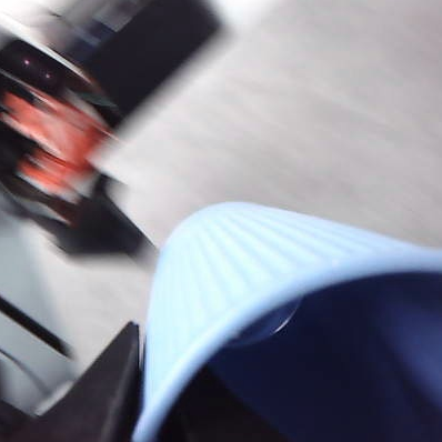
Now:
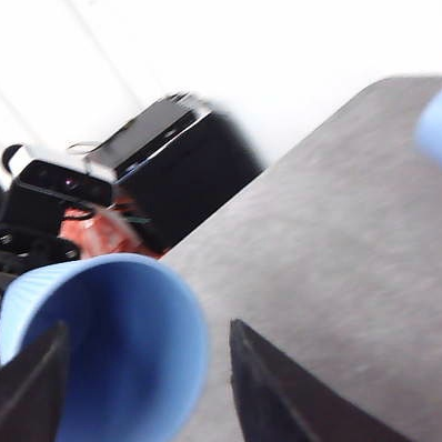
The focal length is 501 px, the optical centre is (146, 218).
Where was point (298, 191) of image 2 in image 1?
[281, 60]
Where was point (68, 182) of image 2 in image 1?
moved
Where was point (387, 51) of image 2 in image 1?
out of view
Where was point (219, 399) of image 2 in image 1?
hidden
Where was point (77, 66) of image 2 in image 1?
out of view
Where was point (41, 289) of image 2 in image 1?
moved
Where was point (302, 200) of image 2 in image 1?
[286, 70]
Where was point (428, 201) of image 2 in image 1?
[435, 64]
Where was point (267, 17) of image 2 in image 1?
out of view
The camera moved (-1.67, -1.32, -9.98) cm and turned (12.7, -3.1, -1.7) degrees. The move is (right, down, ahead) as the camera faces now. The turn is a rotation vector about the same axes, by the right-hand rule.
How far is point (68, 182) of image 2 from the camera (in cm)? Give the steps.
Same point in image 1: it moved, so can't triangulate
Depth by eye ≈ 35.0 cm
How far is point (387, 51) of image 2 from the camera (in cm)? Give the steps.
Same point in image 1: out of view, so can't triangulate
Depth by eye ≈ 92.4 cm
